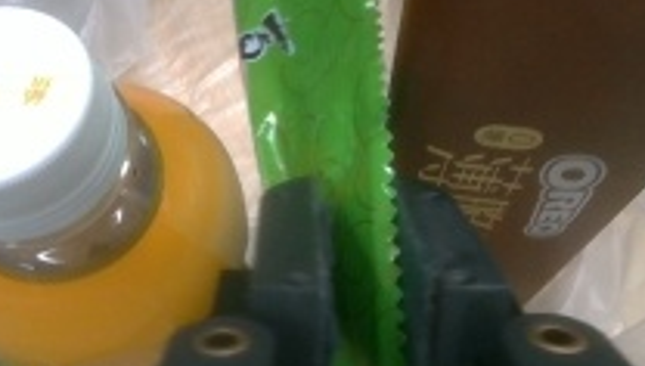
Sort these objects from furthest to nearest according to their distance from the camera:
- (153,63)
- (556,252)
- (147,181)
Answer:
1. (153,63)
2. (556,252)
3. (147,181)

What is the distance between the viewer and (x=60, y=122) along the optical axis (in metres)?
0.09

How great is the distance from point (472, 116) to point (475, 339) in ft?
0.18

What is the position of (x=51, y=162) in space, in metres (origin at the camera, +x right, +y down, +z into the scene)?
(-0.035, -0.003, 0.086)

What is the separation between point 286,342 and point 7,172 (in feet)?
0.14

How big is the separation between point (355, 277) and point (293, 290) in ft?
0.06

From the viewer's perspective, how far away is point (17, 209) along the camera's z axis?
89mm

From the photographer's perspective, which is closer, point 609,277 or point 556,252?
point 556,252

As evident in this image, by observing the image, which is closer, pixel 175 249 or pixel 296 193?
pixel 296 193

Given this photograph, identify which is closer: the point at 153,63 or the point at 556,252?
the point at 556,252

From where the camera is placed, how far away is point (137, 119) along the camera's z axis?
0.11 meters

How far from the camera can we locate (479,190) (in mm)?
145

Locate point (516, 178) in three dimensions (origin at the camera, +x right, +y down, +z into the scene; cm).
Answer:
(3.9, -0.1, 13.8)

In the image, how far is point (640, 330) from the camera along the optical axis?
0.24 m

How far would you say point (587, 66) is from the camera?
0.10 metres

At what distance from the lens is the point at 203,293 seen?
0.12 metres

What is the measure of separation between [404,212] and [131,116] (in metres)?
0.05

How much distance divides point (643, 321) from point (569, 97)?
16.4 cm

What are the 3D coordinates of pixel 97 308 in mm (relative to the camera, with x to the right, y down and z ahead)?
(-37, 21, 110)

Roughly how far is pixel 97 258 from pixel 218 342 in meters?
0.04

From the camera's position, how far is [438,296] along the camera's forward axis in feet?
0.24

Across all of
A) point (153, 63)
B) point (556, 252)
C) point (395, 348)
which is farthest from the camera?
point (153, 63)

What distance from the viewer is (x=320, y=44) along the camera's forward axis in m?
0.10
